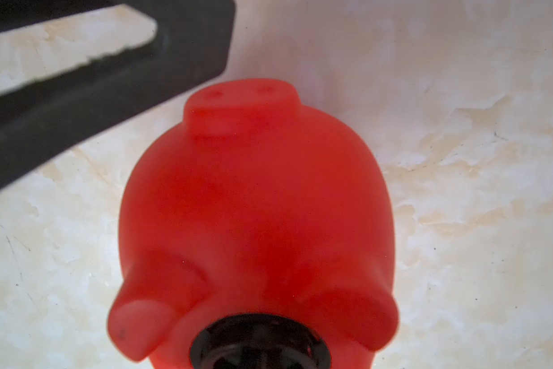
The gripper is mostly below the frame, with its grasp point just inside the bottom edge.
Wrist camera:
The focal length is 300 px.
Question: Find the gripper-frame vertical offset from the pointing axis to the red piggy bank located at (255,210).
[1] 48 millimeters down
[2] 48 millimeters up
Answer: 2

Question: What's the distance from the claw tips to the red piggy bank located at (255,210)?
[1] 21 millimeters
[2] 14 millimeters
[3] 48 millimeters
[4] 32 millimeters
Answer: 3

